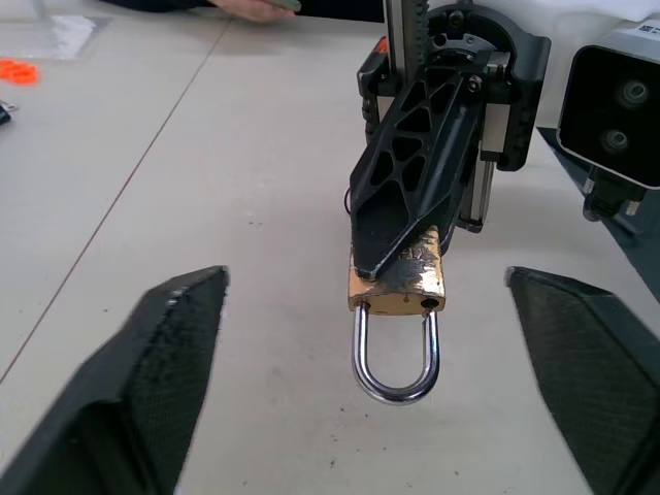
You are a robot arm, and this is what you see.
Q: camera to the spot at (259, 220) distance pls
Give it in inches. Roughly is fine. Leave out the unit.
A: 12
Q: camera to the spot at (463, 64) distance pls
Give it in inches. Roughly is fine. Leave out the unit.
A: 5
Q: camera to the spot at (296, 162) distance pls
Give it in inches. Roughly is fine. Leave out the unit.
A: 14
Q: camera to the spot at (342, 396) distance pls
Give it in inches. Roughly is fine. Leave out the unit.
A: 8
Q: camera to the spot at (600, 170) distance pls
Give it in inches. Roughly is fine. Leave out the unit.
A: 6
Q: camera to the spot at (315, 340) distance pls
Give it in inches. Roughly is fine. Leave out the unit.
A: 9
